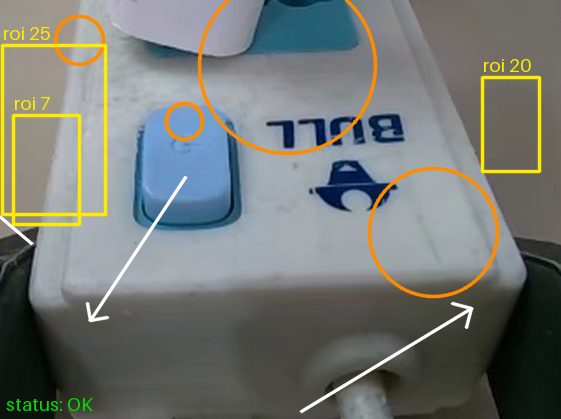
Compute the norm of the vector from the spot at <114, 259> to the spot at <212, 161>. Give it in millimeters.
16 millimeters

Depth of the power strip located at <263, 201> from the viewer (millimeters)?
80 millimeters

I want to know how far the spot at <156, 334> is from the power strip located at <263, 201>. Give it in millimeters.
19 millimeters

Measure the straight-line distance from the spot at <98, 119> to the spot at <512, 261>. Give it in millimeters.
52 millimeters

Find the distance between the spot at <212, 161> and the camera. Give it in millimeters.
80 millimeters

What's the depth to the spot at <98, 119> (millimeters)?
87 millimeters

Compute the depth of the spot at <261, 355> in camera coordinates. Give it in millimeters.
80 millimeters

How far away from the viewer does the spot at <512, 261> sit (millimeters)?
76 millimeters

